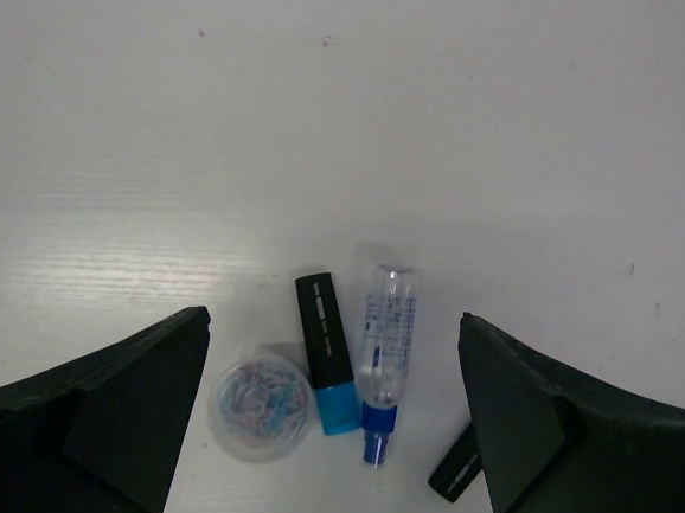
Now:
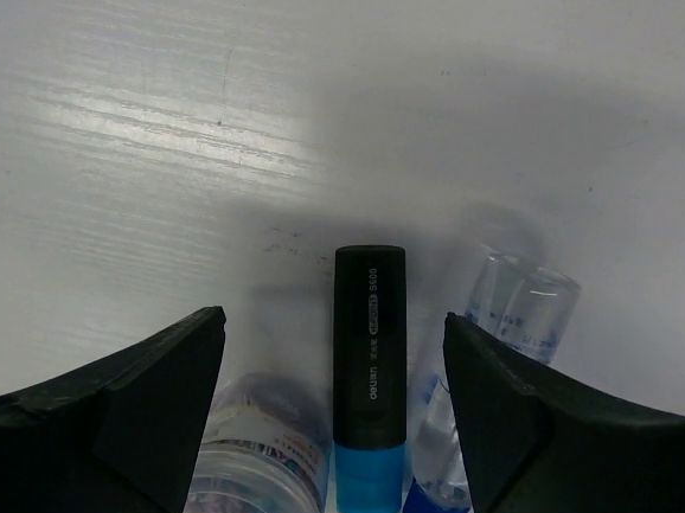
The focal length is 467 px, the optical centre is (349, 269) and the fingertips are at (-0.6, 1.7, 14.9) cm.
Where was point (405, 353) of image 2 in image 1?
[342, 325]
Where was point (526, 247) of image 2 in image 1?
[391, 256]
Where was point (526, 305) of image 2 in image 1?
[401, 288]
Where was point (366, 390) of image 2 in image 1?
[325, 350]
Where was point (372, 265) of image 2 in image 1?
[314, 282]
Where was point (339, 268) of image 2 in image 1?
[299, 288]
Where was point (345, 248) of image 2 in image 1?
[299, 278]
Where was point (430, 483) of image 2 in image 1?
[371, 397]
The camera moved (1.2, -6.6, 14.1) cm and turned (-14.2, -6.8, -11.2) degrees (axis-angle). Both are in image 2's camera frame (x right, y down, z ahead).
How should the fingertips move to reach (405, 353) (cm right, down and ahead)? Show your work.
Same point in image 1: (342, 325)
Lens distortion: small
With the camera's turn undone = (342, 325) rotated by (14.2, 6.8, 11.2) degrees = (398, 212)
Disparity in y = 212 - 353 = -141 px
Pixels from centre = 212 - 269 = -57 px
Depth = (focal length × move down - pixels from centre × move ahead) / disparity = (467 × (-6.6) - (-57) × 14.1) / (-141) = (-3082.2 - (-803.7)) / (-141) = -2278.5 / (-141) = 16.2 cm
Right of the camera = (x - centre x) × depth / focal length = (405 - 349) × 16.2 / 467 = 1.9 cm
Down from the camera = (y - centre y) × depth / focal length = (353 - 269) × 16.2 / 467 = 2.9 cm
Offset = (right, down, depth) - fingertips = (1.9, 2.9, 16.2) - (-0.6, 1.7, 14.9) = (2.5, 1.2, 1.3) cm
Between the fingers? maybe
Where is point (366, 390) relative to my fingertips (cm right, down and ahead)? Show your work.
Same point in image 1: (325, 350)
Lens distortion: small
With the camera's turn undone = (325, 350) rotated by (14.2, 6.8, 11.2) degrees = (377, 233)
Disparity in y = 233 - 390 = -157 px
Pixels from centre = 233 - 269 = -36 px
Depth = (focal length × move down - pixels from centre × move ahead) / disparity = (467 × (-6.6) - (-36) × 14.1) / (-157) = (-3082.2 - (-507.6)) / (-157) = -2574.6 / (-157) = 16.4 cm
Right of the camera = (x - centre x) × depth / focal length = (366 - 349) × 16.4 / 467 = 0.6 cm
Down from the camera = (y - centre y) × depth / focal length = (390 - 269) × 16.4 / 467 = 4.2 cm
Offset = (right, down, depth) - fingertips = (0.6, 4.2, 16.4) - (-0.6, 1.7, 14.9) = (1.2, 2.5, 1.5) cm
Between the fingers? no
